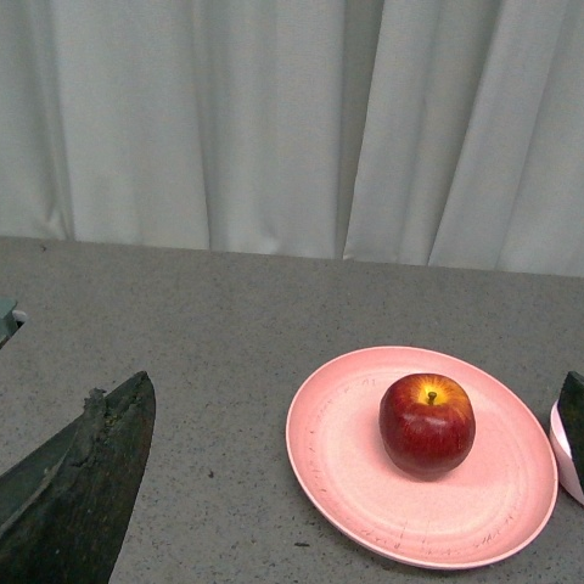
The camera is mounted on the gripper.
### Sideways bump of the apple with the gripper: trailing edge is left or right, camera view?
left

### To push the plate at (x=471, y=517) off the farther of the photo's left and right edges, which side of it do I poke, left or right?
right

